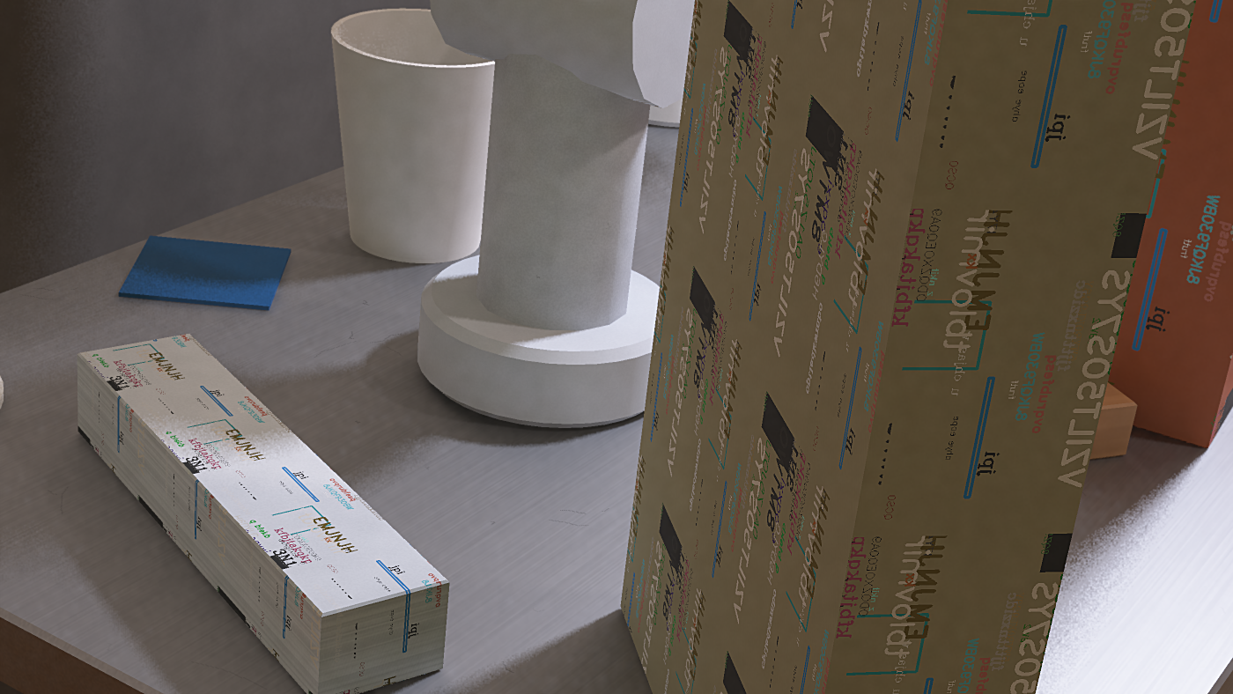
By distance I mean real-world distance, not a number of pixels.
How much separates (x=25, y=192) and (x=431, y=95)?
1.683ft

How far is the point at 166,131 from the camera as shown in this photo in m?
1.423

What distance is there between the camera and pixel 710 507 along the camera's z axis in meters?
0.594

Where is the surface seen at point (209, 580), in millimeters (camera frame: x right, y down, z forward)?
(-140, 81, 694)

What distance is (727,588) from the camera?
1.892 ft

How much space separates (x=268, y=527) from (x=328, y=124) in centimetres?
94.9

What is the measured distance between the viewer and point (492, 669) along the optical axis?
2.183ft

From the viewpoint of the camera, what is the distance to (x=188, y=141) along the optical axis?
1445 millimetres

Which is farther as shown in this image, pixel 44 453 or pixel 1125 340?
pixel 1125 340

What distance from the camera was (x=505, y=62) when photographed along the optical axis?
794 mm

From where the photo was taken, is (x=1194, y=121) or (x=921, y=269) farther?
(x=1194, y=121)

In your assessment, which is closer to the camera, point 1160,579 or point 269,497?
point 269,497

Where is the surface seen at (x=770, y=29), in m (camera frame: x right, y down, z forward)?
(0.041, -0.085, 0.539)

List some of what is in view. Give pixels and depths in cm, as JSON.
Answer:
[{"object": "tile", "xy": [206, 273], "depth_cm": 92.1}, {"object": "cup", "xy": [411, 136], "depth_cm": 92.5}]

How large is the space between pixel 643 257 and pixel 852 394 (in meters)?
0.527

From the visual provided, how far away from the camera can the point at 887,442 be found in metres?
0.464

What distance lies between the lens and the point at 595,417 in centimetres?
82.3

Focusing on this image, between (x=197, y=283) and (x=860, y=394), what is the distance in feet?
1.663
